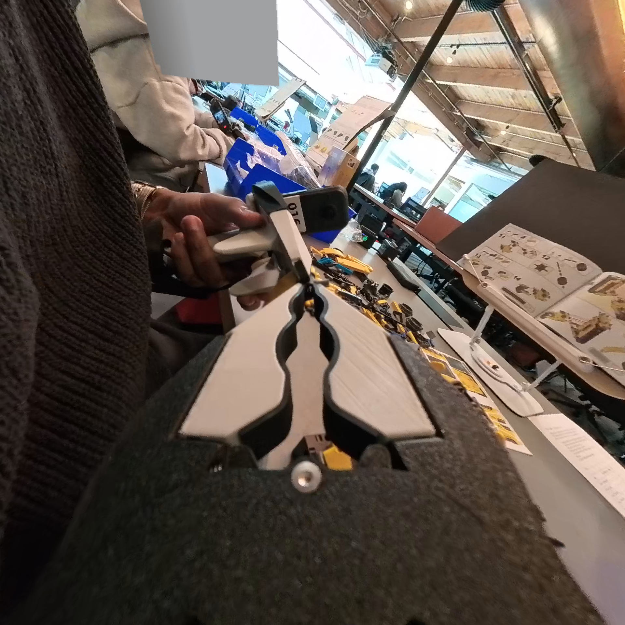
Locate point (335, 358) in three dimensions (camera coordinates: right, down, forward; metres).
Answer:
(0.008, 0.016, 0.088)

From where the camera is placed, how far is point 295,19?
15.134ft

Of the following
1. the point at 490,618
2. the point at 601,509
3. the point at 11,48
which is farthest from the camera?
the point at 601,509

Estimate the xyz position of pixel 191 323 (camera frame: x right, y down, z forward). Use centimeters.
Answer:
(-51.9, 4.8, 112.6)

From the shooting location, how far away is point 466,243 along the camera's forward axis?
594mm

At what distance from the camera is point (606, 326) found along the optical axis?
1.309 ft

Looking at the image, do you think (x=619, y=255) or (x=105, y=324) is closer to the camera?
(x=105, y=324)

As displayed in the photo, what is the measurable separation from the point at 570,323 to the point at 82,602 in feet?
1.946

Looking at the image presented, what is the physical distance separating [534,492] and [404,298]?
1.461ft

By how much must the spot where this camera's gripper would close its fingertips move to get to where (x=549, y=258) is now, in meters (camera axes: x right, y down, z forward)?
(0.434, -0.085, 0.327)

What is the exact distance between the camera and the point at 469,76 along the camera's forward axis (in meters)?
4.898

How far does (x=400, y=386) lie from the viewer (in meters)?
0.077

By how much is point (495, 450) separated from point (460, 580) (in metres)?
0.030

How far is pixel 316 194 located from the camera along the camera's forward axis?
0.893 ft

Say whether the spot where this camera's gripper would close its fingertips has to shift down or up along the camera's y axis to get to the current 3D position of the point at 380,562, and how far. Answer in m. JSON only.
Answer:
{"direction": "down", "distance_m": 0.054}

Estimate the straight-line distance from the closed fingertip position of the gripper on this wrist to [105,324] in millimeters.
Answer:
123

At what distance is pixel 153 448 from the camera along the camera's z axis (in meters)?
0.061

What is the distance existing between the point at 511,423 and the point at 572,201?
0.437 metres

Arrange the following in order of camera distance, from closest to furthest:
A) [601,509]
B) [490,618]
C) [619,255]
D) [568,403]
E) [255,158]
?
[490,618] → [601,509] → [619,255] → [255,158] → [568,403]

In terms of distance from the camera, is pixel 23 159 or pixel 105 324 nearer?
pixel 23 159

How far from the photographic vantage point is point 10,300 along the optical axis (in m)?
0.077

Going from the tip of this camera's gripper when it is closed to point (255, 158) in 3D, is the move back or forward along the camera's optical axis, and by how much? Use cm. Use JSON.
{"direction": "forward", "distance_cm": 49.6}

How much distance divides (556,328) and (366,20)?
6.933 m

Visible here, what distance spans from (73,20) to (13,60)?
0.071 meters

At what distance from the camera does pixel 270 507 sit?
0.048 m

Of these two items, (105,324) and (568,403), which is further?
(568,403)

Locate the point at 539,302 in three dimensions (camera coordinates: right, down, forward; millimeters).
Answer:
(398, -17, 460)
